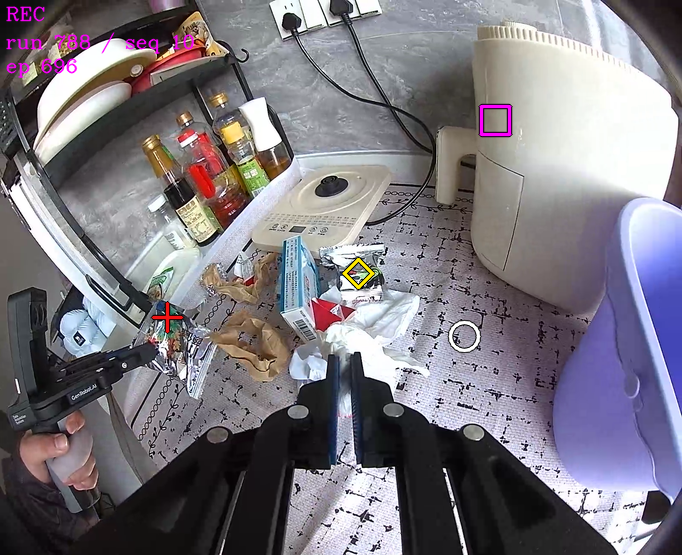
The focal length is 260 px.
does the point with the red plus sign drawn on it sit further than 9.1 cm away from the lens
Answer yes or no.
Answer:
yes
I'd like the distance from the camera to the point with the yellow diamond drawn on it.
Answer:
The depth is 25.5 cm.
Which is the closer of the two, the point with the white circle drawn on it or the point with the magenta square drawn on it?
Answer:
The point with the magenta square drawn on it is closer.
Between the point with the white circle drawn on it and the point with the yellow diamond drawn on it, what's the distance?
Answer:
It comes to 12.1 cm.
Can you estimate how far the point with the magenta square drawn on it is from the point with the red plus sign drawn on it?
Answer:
Around 32.8 cm, point to point.
